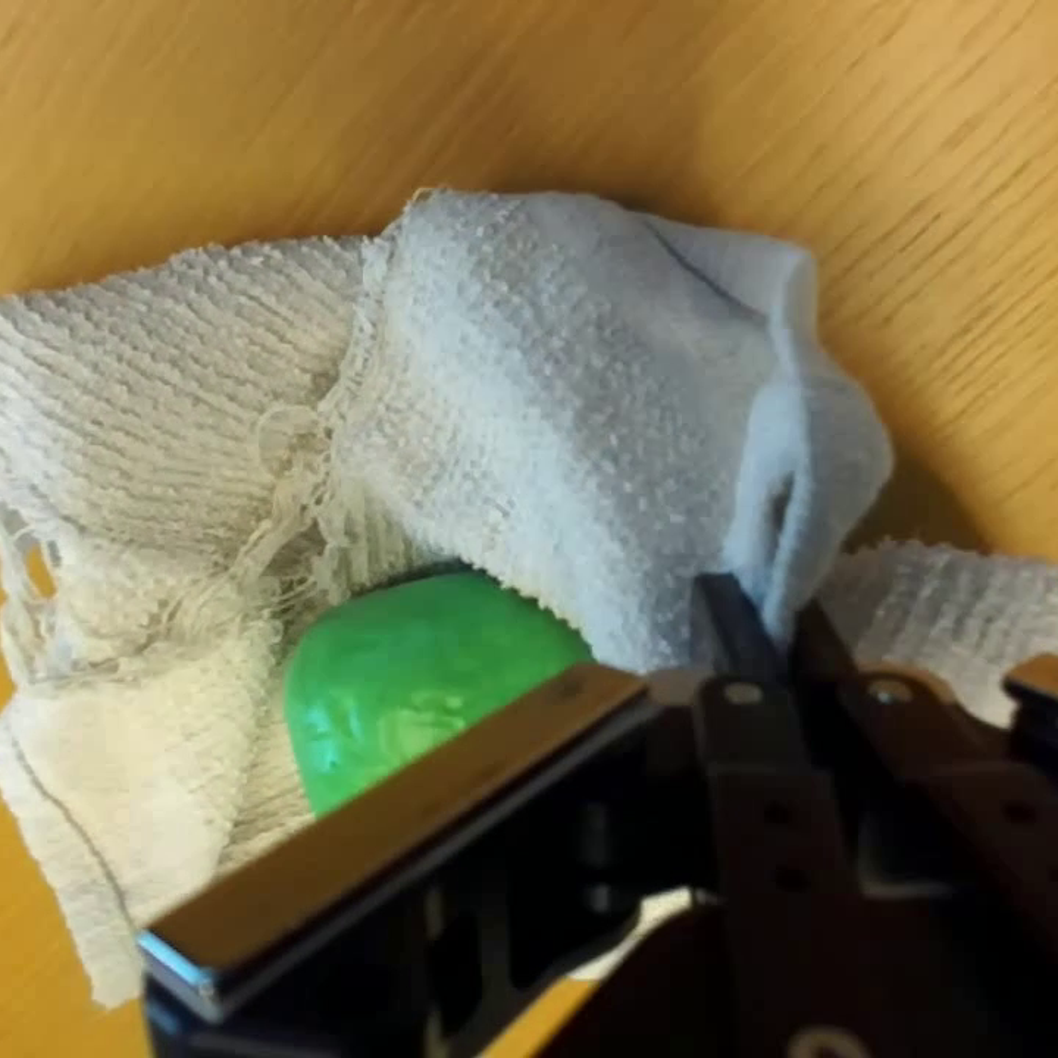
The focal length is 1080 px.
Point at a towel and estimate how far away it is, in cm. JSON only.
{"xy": [520, 387], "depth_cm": 21.6}
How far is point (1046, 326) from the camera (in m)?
0.249
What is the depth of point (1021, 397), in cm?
25.7
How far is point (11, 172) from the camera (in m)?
0.244
